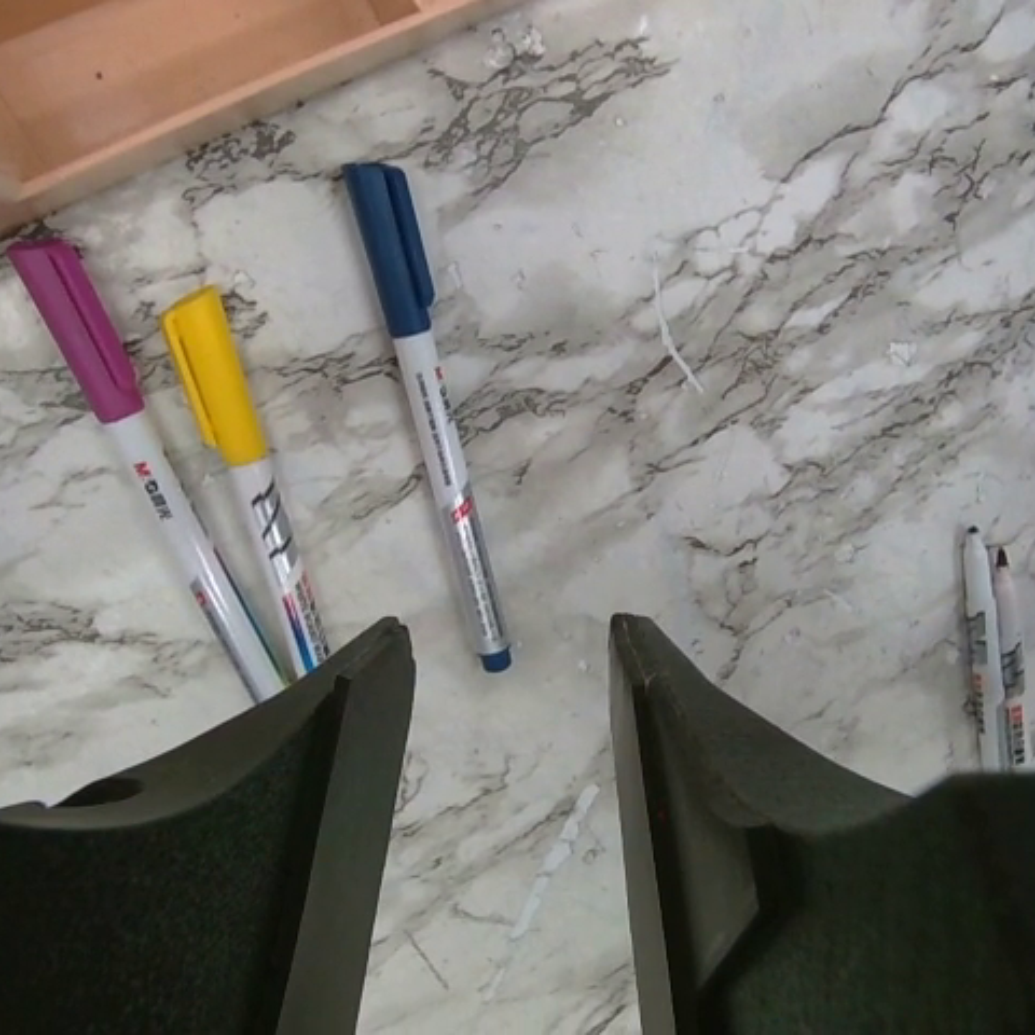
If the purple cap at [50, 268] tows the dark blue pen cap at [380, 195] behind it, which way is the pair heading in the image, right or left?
Left.
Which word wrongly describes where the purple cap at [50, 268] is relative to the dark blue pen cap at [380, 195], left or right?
Right.
